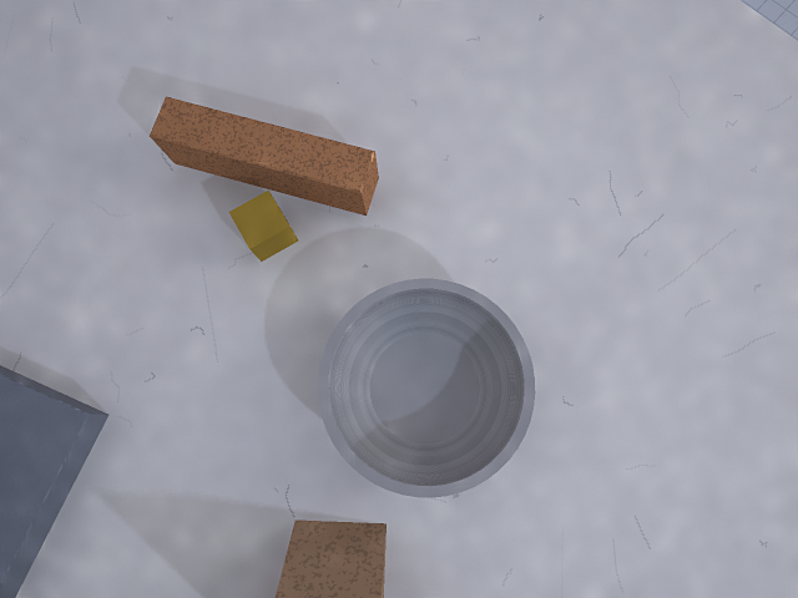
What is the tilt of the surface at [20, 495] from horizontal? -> ~0°
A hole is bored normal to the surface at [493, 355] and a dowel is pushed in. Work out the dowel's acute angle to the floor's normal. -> ~45°
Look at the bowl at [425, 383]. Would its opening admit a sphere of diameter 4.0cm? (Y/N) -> Y
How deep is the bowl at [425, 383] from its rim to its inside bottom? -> ~2.5cm
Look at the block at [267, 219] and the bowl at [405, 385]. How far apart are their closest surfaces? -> ~5.1cm
